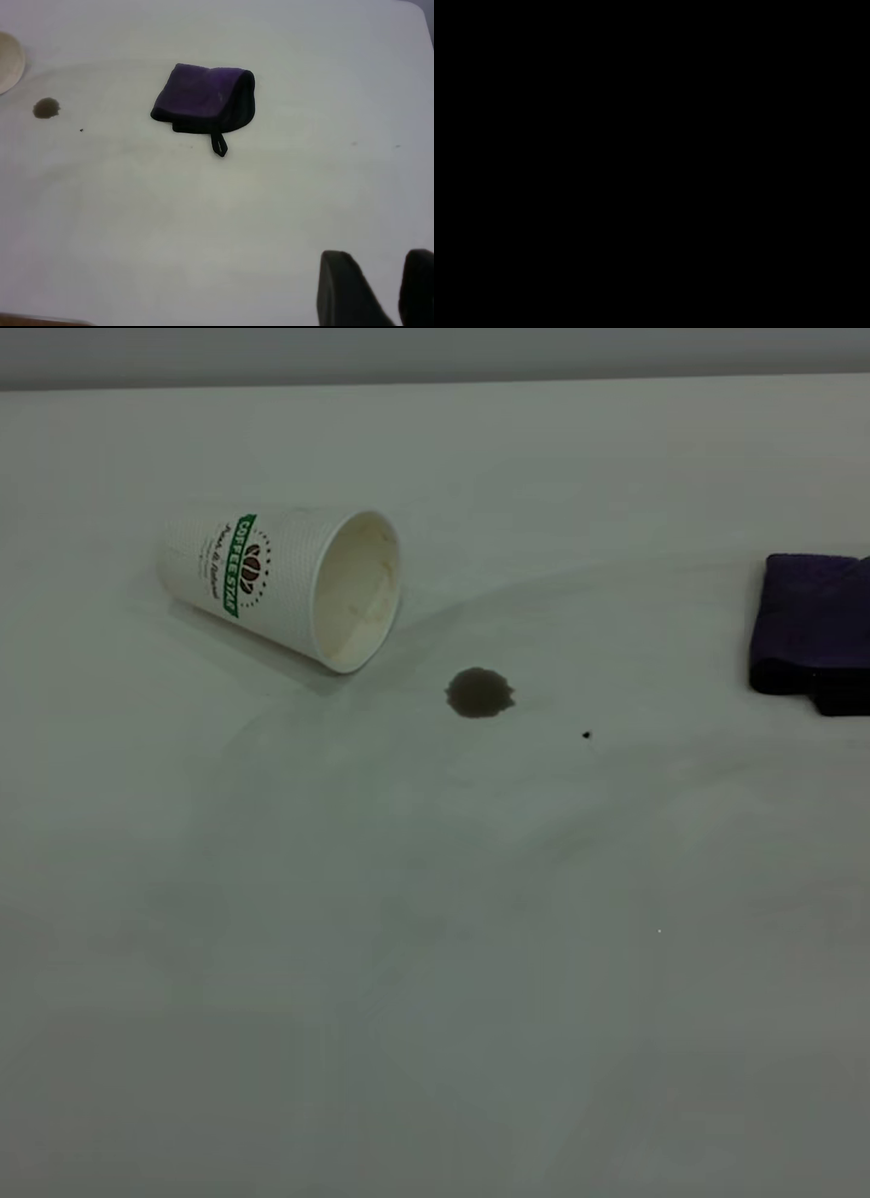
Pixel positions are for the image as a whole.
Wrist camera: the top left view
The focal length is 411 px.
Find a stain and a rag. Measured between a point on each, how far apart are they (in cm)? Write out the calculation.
Stain: pixel (46, 107), depth ≈ 58.5 cm
Rag: pixel (203, 99), depth ≈ 58.1 cm
Difference in the image plane ≈ 22.1 cm
Depth difference = 58.5 - 58.1 = 0.4 cm
Distance = √(difference in the image plane² + depth difference²) = √(22.1² + 0.4²) = 22.1 cm
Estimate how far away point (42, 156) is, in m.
0.545
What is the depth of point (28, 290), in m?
0.459
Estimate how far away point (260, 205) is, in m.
0.509
